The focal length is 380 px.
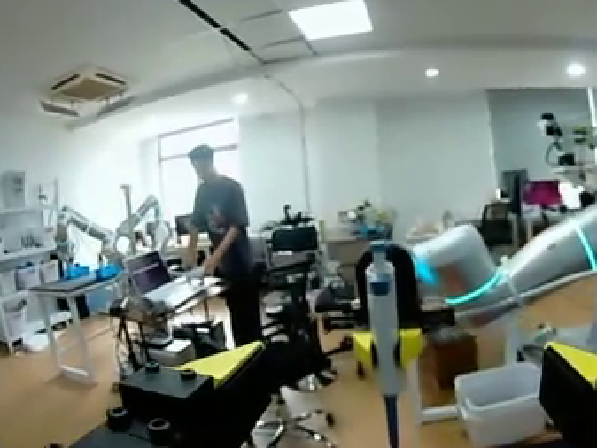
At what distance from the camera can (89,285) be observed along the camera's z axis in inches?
103.98

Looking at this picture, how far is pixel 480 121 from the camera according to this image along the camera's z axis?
461.0 cm

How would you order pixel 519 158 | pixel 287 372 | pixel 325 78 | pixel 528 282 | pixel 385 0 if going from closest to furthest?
pixel 528 282
pixel 287 372
pixel 385 0
pixel 325 78
pixel 519 158

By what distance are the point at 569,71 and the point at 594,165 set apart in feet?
9.654

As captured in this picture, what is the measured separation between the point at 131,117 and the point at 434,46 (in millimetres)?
3870

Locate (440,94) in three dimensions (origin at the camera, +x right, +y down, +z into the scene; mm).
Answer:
(1885, -1798, 4691)

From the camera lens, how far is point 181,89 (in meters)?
3.969

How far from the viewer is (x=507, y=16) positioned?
2.522 metres

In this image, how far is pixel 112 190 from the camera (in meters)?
5.310

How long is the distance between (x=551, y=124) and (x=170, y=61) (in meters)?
3.289

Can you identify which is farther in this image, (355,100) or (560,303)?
(355,100)

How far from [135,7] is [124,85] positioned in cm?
166.7

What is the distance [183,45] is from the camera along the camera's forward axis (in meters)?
2.980

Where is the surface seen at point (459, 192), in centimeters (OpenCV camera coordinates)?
(215.9, -43.0, 473.0)

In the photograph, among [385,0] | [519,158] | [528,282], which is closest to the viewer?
[528,282]

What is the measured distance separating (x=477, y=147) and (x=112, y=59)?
4575mm

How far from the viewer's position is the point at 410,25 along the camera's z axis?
2.901 meters

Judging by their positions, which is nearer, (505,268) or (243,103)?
(505,268)

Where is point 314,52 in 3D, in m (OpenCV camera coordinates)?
(0.086, -1.694, 3.479)

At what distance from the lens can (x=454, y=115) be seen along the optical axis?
4.681m

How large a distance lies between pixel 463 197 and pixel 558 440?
15.418 feet

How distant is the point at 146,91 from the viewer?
4.053m

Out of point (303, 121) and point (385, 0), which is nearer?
point (385, 0)
